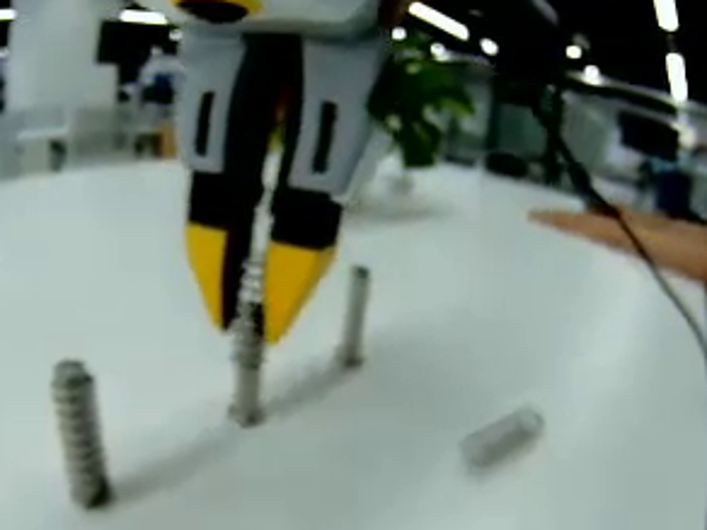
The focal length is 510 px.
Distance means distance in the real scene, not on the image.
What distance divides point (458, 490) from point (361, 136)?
0.147 metres

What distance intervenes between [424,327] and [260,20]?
25.8 cm

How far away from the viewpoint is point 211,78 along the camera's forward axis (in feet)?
0.619

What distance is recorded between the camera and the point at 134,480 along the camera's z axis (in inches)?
6.97

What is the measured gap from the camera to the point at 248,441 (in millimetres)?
214

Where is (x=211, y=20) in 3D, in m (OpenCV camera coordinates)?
(-0.040, -0.077, 0.142)

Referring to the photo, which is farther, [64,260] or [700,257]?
[700,257]

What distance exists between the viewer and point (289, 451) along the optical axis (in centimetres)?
21.1

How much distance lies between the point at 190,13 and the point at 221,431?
0.173m

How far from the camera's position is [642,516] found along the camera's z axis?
19.1 cm

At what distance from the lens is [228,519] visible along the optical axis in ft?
0.546

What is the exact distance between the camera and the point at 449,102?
2.339ft

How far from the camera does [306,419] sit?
23.7 cm

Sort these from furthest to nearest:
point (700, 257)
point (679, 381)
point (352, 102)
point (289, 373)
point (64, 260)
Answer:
point (700, 257) → point (64, 260) → point (679, 381) → point (289, 373) → point (352, 102)

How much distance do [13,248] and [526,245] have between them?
0.653 metres

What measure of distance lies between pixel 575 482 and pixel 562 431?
0.044 meters

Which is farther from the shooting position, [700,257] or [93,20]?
[93,20]

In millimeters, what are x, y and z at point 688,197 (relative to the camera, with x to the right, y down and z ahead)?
(3144, -792, 4100)

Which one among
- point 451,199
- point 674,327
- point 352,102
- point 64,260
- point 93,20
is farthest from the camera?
point 93,20

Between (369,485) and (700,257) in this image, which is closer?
(369,485)

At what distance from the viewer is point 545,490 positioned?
0.676 feet

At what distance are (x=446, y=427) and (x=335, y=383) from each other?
0.214ft

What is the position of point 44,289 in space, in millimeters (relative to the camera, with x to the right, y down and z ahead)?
(-241, 10, 354)
